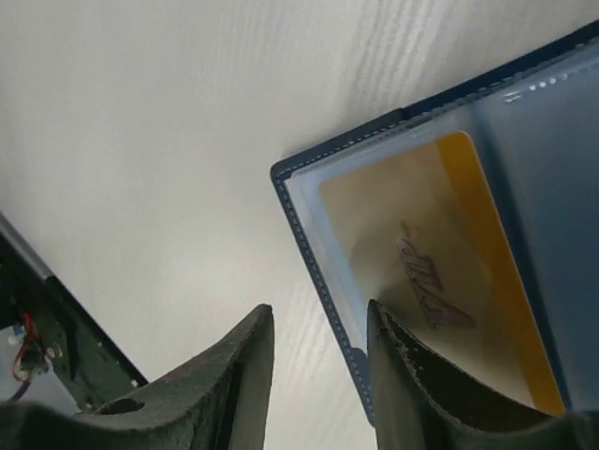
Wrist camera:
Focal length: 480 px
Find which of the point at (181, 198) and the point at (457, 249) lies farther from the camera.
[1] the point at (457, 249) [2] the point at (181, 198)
2
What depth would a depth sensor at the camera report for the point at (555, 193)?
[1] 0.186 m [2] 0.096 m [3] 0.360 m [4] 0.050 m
2
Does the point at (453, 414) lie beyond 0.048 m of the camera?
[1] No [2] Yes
2
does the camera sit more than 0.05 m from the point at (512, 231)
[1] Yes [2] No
1
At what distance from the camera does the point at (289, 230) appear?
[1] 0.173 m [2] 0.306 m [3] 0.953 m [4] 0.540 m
1
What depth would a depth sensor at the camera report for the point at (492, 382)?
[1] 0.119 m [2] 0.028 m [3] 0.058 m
1
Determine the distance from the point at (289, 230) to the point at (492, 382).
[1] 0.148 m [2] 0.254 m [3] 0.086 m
3
